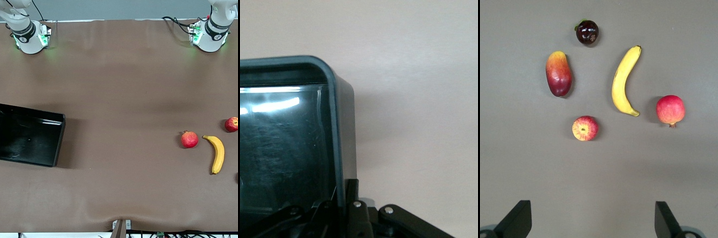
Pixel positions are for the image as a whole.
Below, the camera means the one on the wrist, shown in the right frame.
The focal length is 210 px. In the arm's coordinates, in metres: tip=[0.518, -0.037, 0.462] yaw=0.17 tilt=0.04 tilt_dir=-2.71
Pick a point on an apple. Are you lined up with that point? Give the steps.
Apple: at (585, 128)
Where the gripper would land: (609, 137)
Offset right in the image ≈ -0.063 m
Offset up in the image ≈ 0.034 m
Image right, in the arm's axes = (cos(yaw), sin(yaw)) = (cos(0.17), sin(0.17)) = (0.986, 0.169)
Image up, in the arm's axes = (-sin(yaw), cos(yaw)) = (-0.169, 0.986)
Move = offset right × image right + offset up × image up = -0.063 × (0.986, 0.169) + 0.034 × (-0.169, 0.986) = (-0.068, 0.023) m
Goal = tip + move = (0.518, -0.037) + (-0.068, 0.023) = (0.450, -0.014) m
Length of the move = √((-0.068)² + 0.023²) = 0.072 m
Lined up (within 0.02 m)? 0.072 ≥ 0.02, so no
